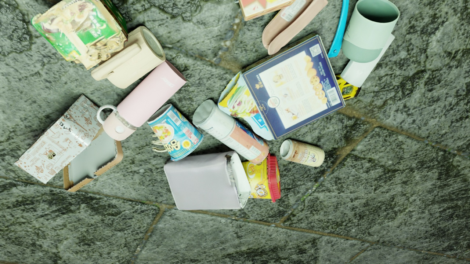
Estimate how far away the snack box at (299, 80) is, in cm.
75.2
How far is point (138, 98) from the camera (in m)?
0.68
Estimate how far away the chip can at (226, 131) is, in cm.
84.7
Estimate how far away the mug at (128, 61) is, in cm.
64.4
